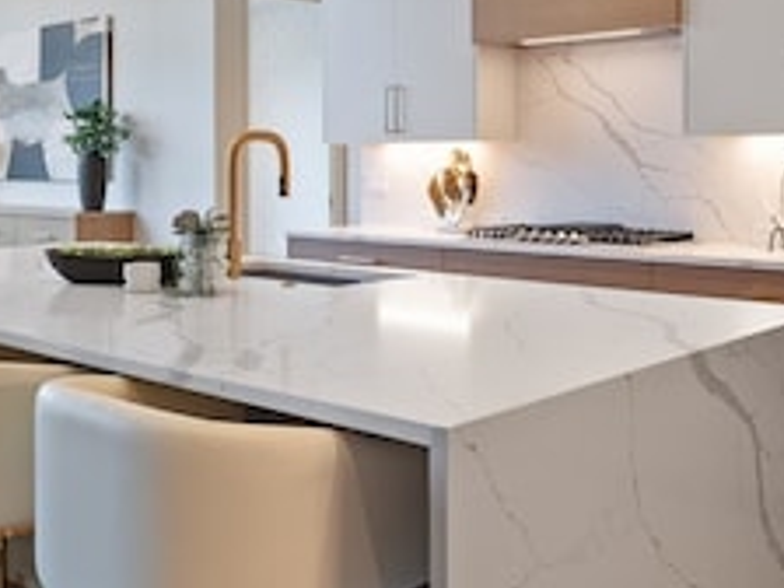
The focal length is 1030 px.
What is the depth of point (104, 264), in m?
2.498
